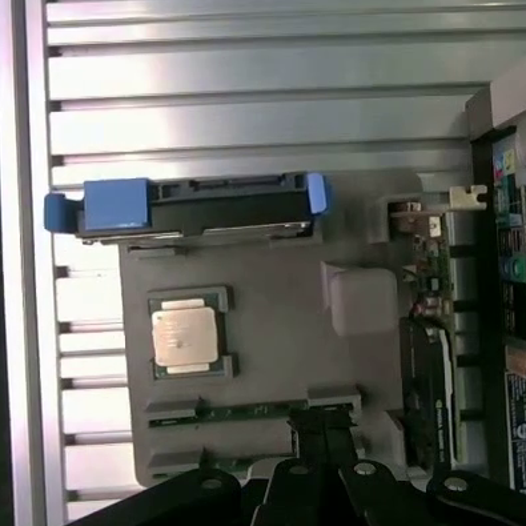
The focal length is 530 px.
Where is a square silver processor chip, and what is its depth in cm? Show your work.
Position in the image: (184, 322)
Endpoints: (182, 299), (188, 371)
Size in pixels = sqrt((188 - 182)**2 + (371 - 299)**2) = 72 px
Real size ~ 4.8 cm
Distance = focal length * real size / size in pixels = 530 * 4.8 / 72 = 35.3 cm
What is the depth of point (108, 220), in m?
0.21
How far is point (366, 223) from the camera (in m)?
0.37
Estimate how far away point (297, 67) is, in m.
0.38
